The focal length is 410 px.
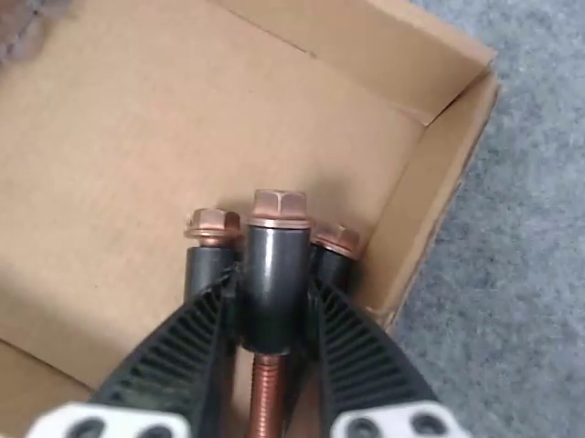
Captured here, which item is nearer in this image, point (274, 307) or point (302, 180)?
point (274, 307)

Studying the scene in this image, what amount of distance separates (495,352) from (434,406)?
103mm

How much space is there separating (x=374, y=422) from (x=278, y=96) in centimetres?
12.9

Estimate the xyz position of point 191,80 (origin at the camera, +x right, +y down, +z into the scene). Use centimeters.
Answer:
(-3.9, -5.5, 16.7)

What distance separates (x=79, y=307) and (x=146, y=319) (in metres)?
0.025

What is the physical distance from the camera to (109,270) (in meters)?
0.156

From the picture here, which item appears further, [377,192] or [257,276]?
[377,192]

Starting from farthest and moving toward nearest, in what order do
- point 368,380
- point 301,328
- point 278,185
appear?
point 278,185 → point 301,328 → point 368,380

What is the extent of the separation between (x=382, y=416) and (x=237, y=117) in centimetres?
12.5

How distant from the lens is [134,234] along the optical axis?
15.8cm

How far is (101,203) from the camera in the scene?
0.159m

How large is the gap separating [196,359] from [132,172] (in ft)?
0.311

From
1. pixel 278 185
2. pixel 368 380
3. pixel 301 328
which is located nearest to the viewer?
pixel 368 380

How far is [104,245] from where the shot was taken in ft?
0.515

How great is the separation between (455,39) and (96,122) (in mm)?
133

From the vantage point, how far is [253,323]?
11.4 cm

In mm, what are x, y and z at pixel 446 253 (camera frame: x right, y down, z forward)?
(64, 15, 167)

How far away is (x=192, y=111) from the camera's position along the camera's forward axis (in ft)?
0.543

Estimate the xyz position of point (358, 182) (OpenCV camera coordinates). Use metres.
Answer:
(0.028, -0.014, 0.164)

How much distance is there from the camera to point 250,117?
0.166 metres

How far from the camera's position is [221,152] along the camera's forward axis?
0.536 ft

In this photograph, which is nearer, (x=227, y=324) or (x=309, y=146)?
(x=227, y=324)

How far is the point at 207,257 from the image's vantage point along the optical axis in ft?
0.446
